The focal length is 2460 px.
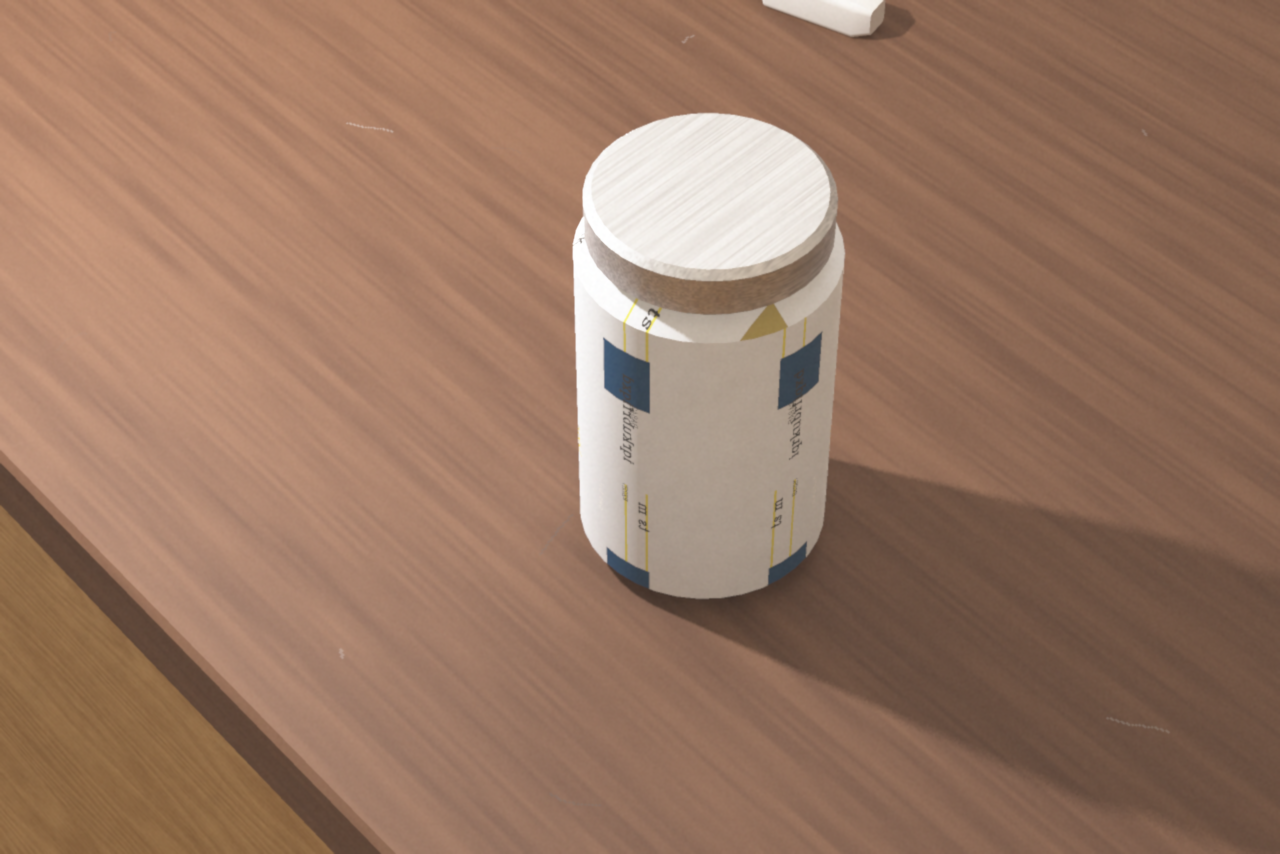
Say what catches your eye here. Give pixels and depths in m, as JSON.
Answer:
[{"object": "jar", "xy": [706, 352], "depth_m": 0.600}]

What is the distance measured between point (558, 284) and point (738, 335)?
174mm

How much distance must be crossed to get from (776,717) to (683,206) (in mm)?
140

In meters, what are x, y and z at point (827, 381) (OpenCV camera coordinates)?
(0.049, -0.012, 0.635)

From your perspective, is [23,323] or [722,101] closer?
[23,323]

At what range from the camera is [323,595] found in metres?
0.676

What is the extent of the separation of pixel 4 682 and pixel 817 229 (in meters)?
1.179

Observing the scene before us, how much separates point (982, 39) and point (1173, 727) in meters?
0.297

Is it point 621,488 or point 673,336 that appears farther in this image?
point 621,488

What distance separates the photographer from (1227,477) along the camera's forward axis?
70.6 centimetres

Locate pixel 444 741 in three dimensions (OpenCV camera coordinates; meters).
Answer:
(-0.051, 0.082, 0.641)

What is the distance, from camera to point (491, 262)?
0.771 m

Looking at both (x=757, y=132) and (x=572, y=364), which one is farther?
(x=572, y=364)

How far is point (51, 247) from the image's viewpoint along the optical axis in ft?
2.546

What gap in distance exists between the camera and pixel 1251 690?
0.653m

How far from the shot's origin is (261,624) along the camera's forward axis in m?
0.669

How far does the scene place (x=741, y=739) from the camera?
2.105ft

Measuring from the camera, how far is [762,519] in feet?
2.130
